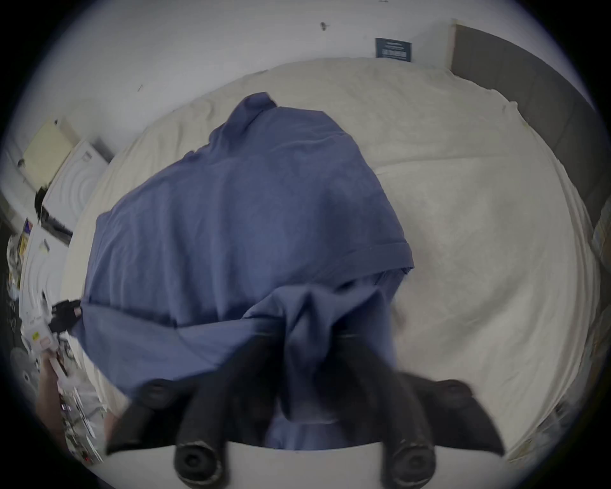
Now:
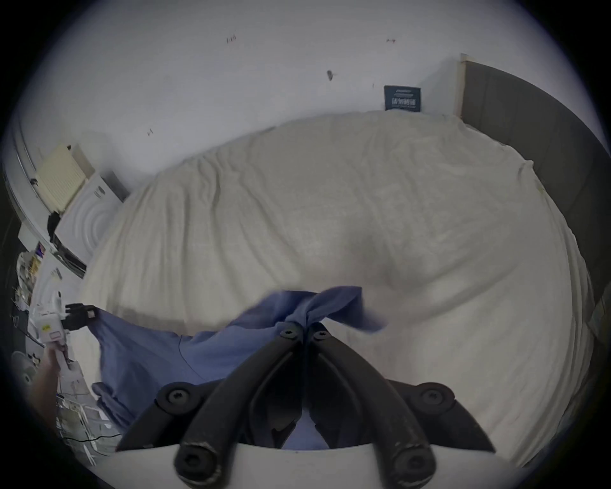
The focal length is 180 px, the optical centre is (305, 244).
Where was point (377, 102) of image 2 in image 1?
[368, 51]
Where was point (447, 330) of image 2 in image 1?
[458, 177]
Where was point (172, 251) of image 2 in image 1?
[163, 160]
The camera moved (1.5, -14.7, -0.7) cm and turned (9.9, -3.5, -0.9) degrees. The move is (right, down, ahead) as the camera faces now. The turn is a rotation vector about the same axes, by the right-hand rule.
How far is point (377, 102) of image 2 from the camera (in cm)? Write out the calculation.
In image 1: (368, 51)
Lens distortion: too large to triangulate
Depth by eye ~ 58.3 cm
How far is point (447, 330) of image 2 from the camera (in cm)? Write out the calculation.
In image 1: (458, 177)
Lens distortion: too large to triangulate
Depth by eye ~ 15.3 cm
